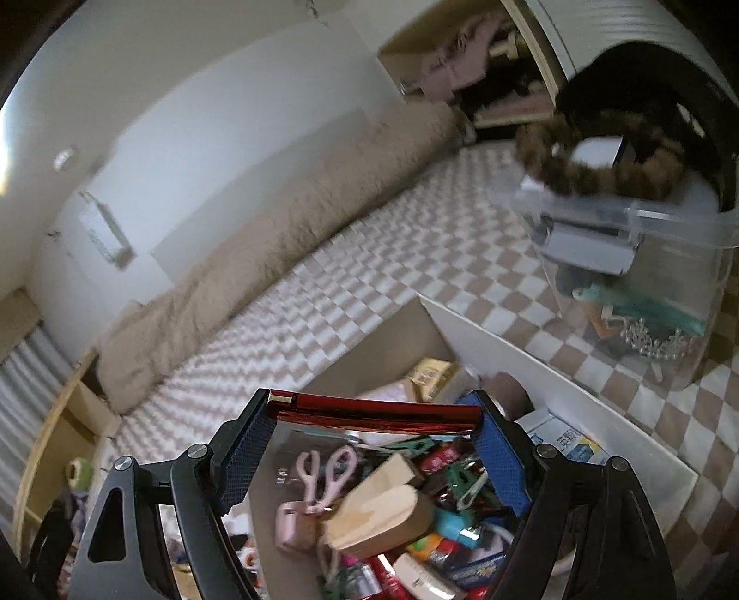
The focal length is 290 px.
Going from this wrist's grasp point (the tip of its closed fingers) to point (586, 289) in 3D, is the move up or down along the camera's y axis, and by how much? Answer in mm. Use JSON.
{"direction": "up", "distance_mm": 65}

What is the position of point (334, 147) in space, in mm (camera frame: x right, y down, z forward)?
(-168, -756, 1093)

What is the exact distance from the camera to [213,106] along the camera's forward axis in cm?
80.7

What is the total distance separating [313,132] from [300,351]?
99.7 centimetres

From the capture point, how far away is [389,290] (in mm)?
548

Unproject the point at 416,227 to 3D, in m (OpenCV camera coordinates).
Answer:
(0.109, -0.226, 0.684)

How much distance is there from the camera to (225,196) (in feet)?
3.306

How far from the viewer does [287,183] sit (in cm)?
109.1

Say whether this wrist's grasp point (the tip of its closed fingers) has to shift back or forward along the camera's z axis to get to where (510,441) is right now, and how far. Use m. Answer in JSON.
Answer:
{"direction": "back", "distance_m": 0.056}

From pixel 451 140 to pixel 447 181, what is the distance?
239 mm

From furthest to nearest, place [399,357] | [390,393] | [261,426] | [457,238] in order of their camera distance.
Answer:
[457,238], [399,357], [390,393], [261,426]

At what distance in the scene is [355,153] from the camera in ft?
3.097

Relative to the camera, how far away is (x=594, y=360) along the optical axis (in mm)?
243

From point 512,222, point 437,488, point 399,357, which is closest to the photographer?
point 437,488

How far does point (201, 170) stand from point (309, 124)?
502 mm

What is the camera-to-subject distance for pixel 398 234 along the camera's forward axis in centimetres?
70.8

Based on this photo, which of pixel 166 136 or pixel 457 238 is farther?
pixel 166 136

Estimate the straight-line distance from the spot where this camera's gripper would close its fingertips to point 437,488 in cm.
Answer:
12.3

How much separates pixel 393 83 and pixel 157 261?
1378 millimetres

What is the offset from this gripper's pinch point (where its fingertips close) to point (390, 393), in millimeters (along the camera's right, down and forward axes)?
(18, 40, 156)

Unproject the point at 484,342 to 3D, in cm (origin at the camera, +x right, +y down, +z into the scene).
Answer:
(9.4, 2.0, 22.8)

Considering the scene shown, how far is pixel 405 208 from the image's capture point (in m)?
0.814

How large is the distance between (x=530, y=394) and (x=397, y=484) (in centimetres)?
13.3

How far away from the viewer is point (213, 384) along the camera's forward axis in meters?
0.649

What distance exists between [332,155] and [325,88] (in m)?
0.381

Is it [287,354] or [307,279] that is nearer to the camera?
[287,354]

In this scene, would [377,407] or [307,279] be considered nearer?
[377,407]
